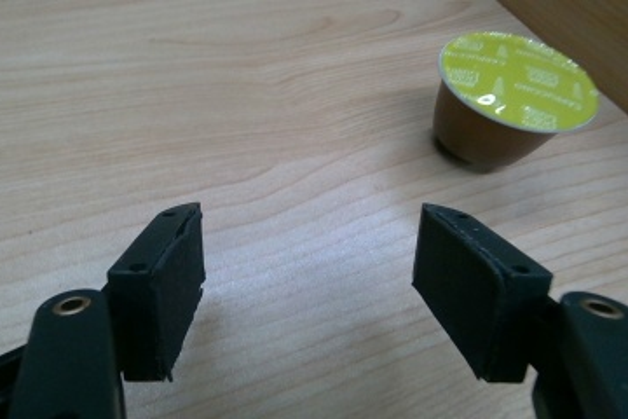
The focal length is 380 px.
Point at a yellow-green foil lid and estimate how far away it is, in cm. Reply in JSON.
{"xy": [508, 75], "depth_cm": 12.9}
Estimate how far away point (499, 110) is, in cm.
12.1
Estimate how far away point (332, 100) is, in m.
0.173
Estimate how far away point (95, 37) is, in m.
0.188
